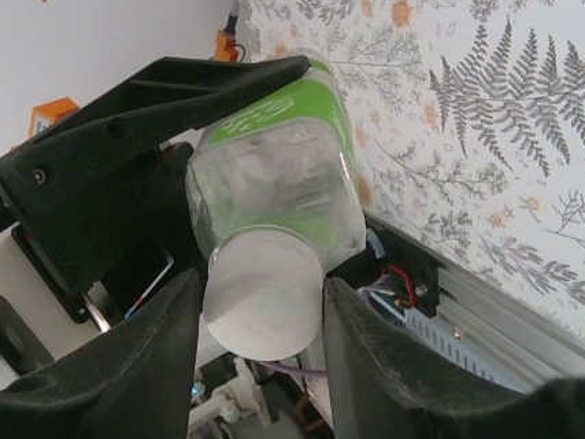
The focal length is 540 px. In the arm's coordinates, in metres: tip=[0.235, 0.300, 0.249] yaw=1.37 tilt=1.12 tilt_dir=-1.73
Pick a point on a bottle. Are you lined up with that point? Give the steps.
Bottle: pixel (277, 214)
Going straight down, the gripper lands: right of the image
Error right in the image ≈ -0.025 m
Error up in the image ≈ -0.008 m
Image right, in the arm's axes = (cos(yaw), sin(yaw)) = (cos(1.37), sin(1.37)) = (0.199, 0.980)
Image up, in the arm's axes = (-sin(yaw), cos(yaw)) = (-0.980, 0.199)
Move = error right × image right + error up × image up = -0.025 × (0.199, 0.980) + (-0.008) × (-0.980, 0.199) = (0.003, -0.026) m
Goal = tip + move = (0.235, 0.300) + (0.003, -0.026) = (0.238, 0.274) m
Length of the move = √(0.003² + (-0.026)²) = 0.026 m
Lined up (within 0.02 m)? 0.026 ≥ 0.02, so no
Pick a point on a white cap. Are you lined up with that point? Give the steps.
White cap: pixel (260, 305)
Going straight down, the gripper lands: right of the image
Error right in the image ≈ 0.008 m (measured parallel to the ground, though from here the point appears left of the landing spot)
Error up in the image ≈ 0.004 m
Image right, in the arm's axes = (cos(yaw), sin(yaw)) = (cos(1.37), sin(1.37)) = (0.199, 0.980)
Image up, in the arm's axes = (-sin(yaw), cos(yaw)) = (-0.980, 0.199)
Move = error right × image right + error up × image up = 0.008 × (0.199, 0.980) + 0.004 × (-0.980, 0.199) = (-0.002, 0.009) m
Goal = tip + move = (0.235, 0.300) + (-0.002, 0.009) = (0.233, 0.309) m
Length of the move = √((-0.002)² + 0.009²) = 0.009 m
Lined up (within 0.02 m)? 0.009 < 0.02, so yes
